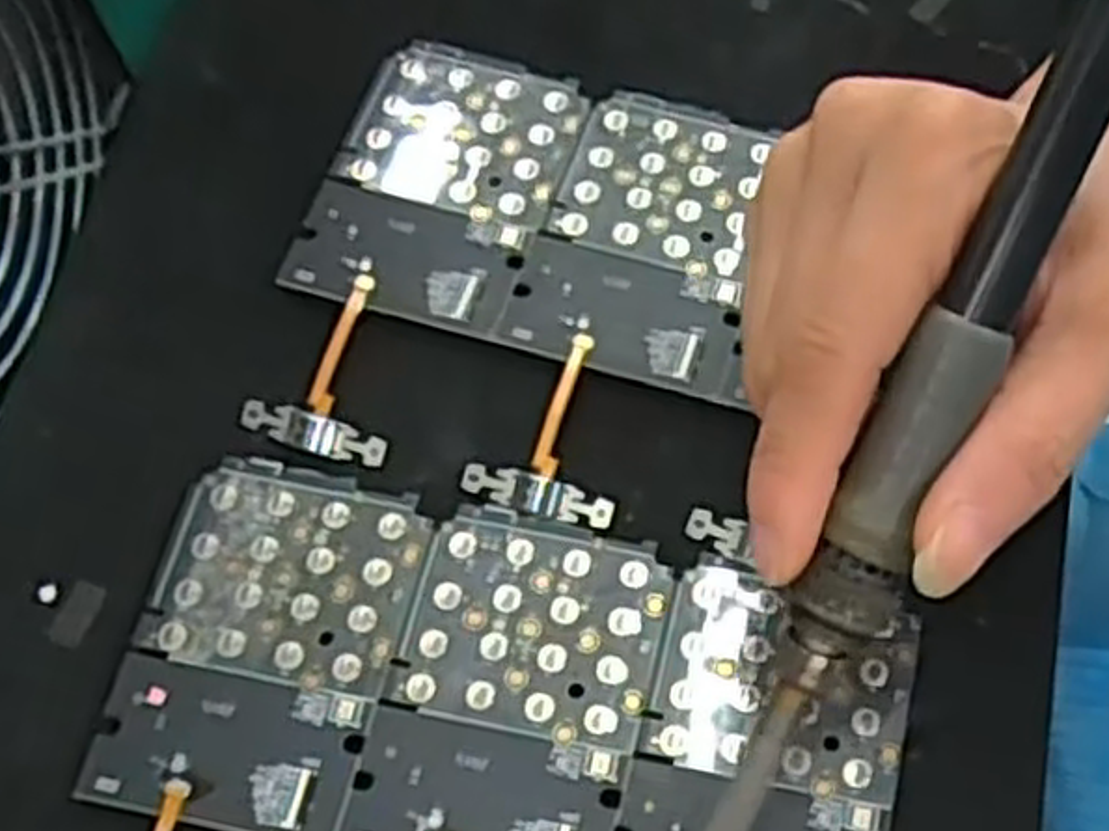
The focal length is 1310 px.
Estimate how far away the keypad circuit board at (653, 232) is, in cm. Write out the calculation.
Endpoints: (685, 106), (611, 376)
Actual size ≈ 6.9 cm
Size in pixels = √((685 - 611)² + (376 - 106)²) = 280 px
Depth = focal length × actual size / size in pixels = 1310 × 6.9 / 280 = 32.3 cm
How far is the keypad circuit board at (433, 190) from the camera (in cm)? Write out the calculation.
Endpoints: (494, 61), (385, 315)
Actual size ≈ 7.0 cm
Size in pixels = √((494 - 385)² + (315 - 61)²) = 276 px
Depth = focal length × actual size / size in pixels = 1310 × 7.0 / 276 = 33.2 cm
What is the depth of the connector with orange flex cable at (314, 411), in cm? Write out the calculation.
Endpoints: (364, 271), (365, 470)
Actual size ≈ 4.7 cm
Size in pixels = √((365 - 364)² + (470 - 271)²) = 199 px
Depth = focal length × actual size / size in pixels = 1310 × 4.7 / 199 = 30.9 cm
